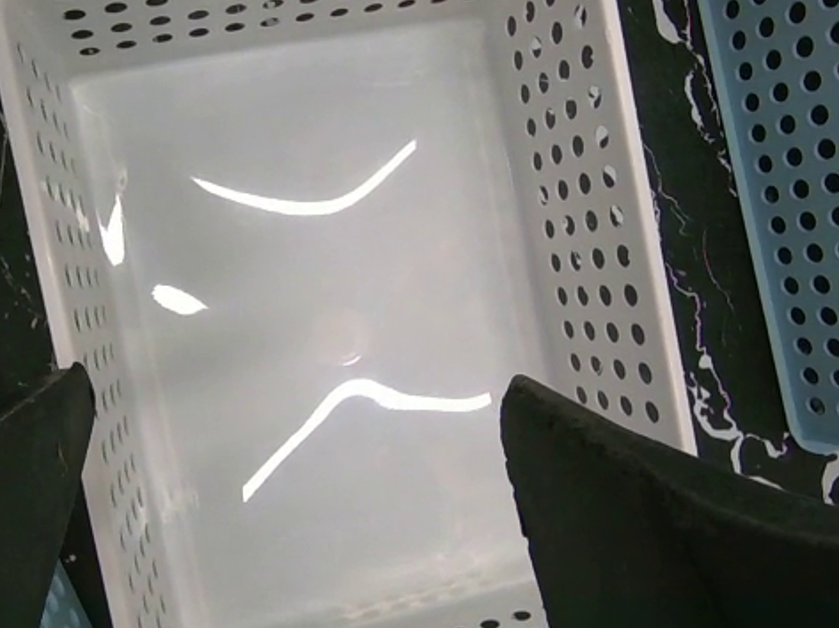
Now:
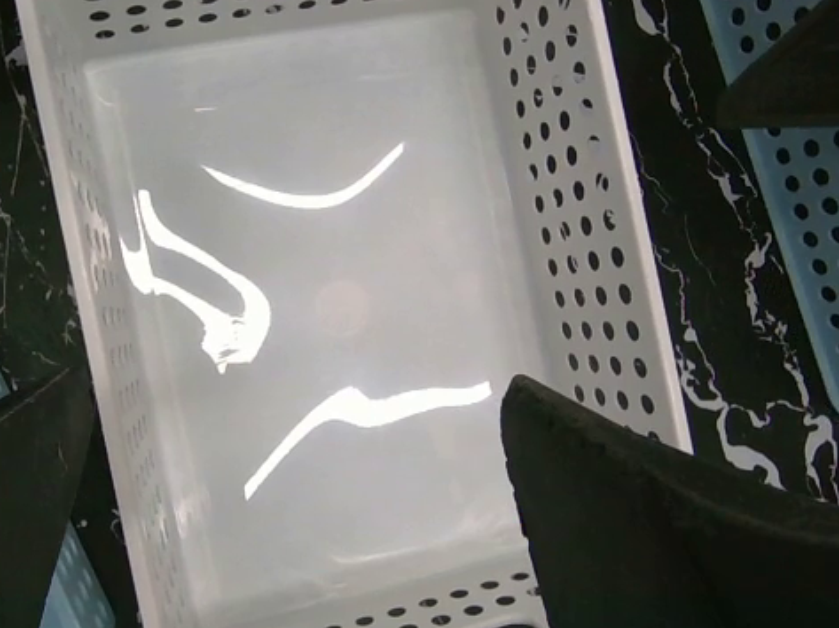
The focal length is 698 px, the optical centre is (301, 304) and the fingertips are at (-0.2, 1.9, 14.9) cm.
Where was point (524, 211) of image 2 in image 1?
[532, 225]
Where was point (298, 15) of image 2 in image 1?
[296, 27]
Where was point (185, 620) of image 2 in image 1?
out of view
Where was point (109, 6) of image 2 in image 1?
[91, 24]
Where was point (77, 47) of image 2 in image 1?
[59, 65]
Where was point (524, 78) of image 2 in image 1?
[535, 93]
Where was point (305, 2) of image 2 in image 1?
[303, 15]
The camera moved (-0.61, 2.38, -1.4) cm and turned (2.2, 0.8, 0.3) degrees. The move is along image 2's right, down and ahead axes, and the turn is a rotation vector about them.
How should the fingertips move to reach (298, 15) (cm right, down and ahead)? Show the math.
In image 1: (296, 27)
Lens distortion: small
Without the rotation = (296, 27) rotated by (-2.2, -0.8, -0.3) degrees = (285, 58)
Shift in y = 58 - 15 = 43 px
Pixels from centre = 58 - 304 = -246 px
Depth = (focal length · move down - pixels from centre · move ahead) / shift = (698 · 2.38 - (-246) · (-1.4)) / 43 = (1661.24 - 344.4) / 43 = 1316.84 / 43 = 30.6 cm
Right of the camera = (x - centre x) · depth / focal length = (298 - 301) · 30.6 / 698 = -0.1 cm
Down from the camera = (y - centre y) · depth / focal length = (15 - 304) · 30.6 / 698 = -12.7 cm
Offset = (right, down, depth) - fingertips = (-0.1, -12.7, 30.6) - (-0.2, 1.9, 14.9) = (0.1, -14.6, 15.7) cm
Would the fingertips close on that exact spot? no
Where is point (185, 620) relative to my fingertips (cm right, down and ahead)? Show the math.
In image 1: out of view, so can't triangulate
Depth ≈ 28.4 cm
Right of the camera = (x - centre x) · depth / focal length = (185 - 301) · 28.4 / 698 = -4.7 cm
Down from the camera = (y - centre y) · depth / focal length = (620 - 304) · 28.4 / 698 = 12.9 cm
Offset = (right, down, depth) - fingertips = (-4.7, 12.9, 28.4) - (-0.2, 1.9, 14.9) = (-4.5, 11.0, 13.5) cm
Would the fingertips close on that exact spot? no
